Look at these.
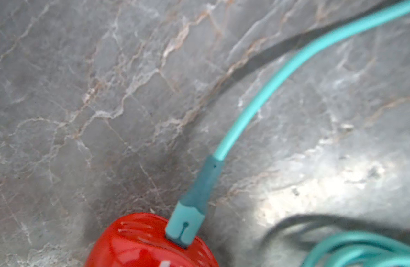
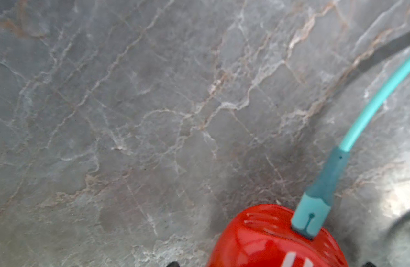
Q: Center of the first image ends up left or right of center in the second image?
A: right
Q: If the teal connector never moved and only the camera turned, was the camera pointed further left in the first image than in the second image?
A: no
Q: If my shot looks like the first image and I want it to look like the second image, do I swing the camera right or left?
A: left
